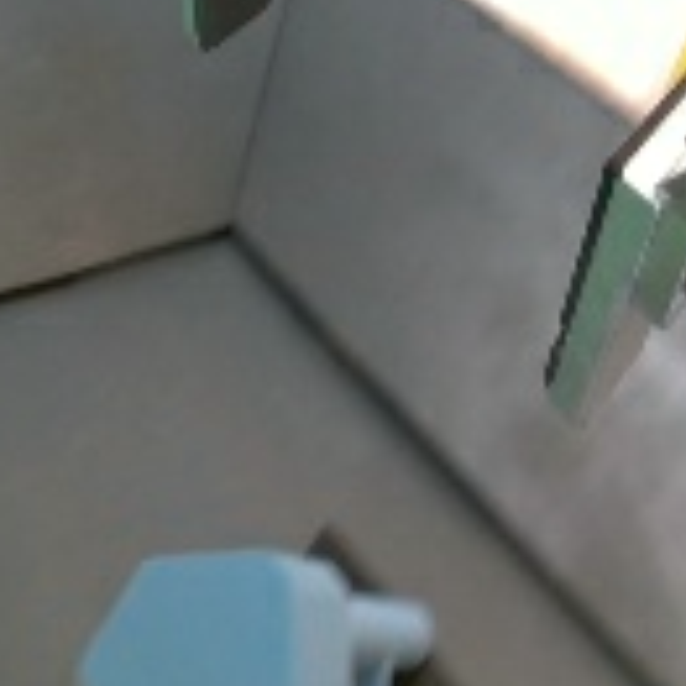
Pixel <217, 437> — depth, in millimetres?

441

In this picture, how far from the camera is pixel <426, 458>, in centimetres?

48.8

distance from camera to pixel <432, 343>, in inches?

19.6

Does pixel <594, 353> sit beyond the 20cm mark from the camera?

Nope

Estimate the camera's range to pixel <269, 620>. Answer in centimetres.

20.7

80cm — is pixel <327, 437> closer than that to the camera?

Yep

